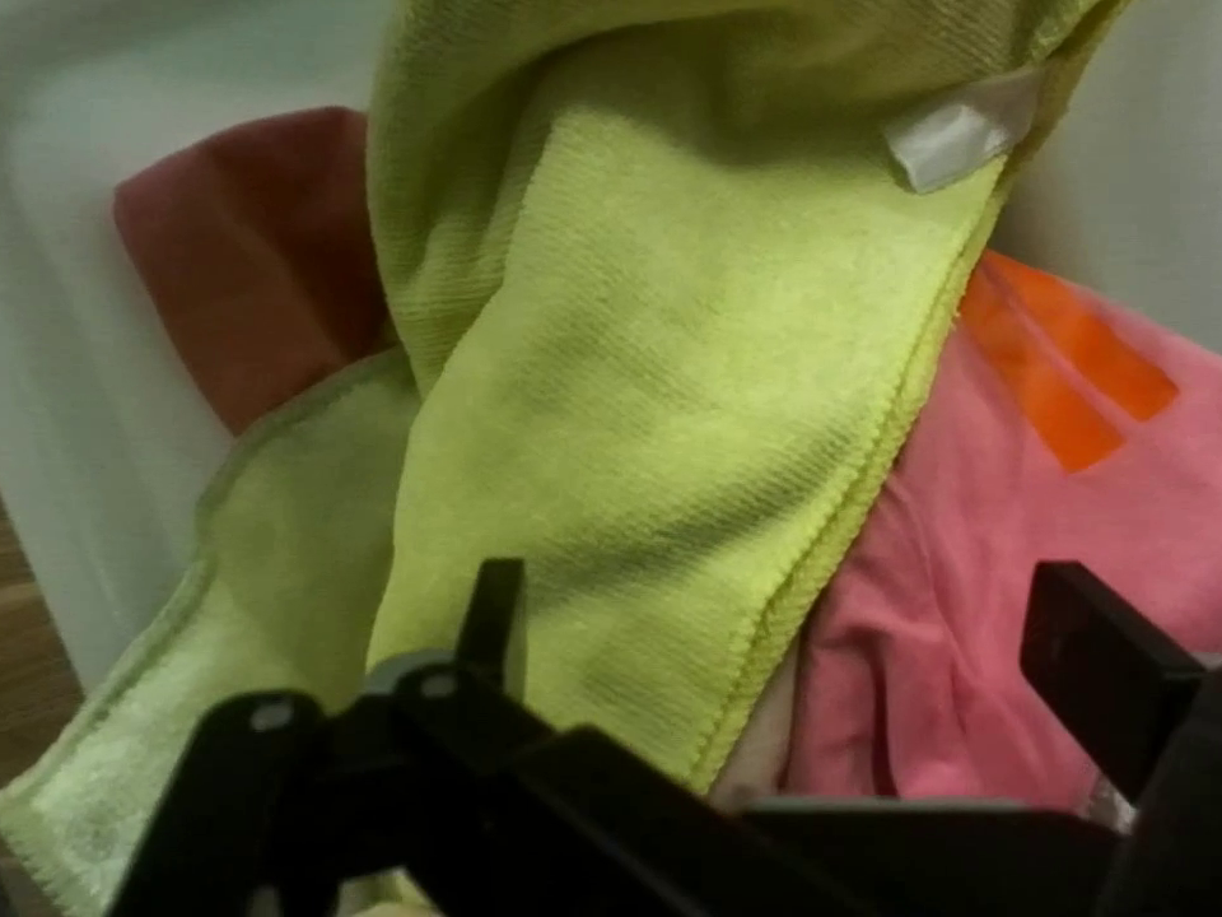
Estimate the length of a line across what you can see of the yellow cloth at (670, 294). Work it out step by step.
Real size ≈ 12.2 cm
Endpoints: (369, 144), (914, 415)
Apparent size = √((914 − 369)² + (415 − 144)²) = 609 px
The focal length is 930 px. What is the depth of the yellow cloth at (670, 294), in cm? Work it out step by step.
Distance = focal length × real size ÷ apparent size = 930 × 12.2 ÷ 609 = 18.6 cm
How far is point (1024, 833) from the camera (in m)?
0.092
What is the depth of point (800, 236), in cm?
19.6
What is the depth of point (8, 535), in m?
0.541
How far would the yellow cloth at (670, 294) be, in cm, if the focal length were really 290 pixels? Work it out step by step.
Distance = focal length × real size ÷ apparent size = 290 × 12.2 ÷ 609 = 5.8 cm
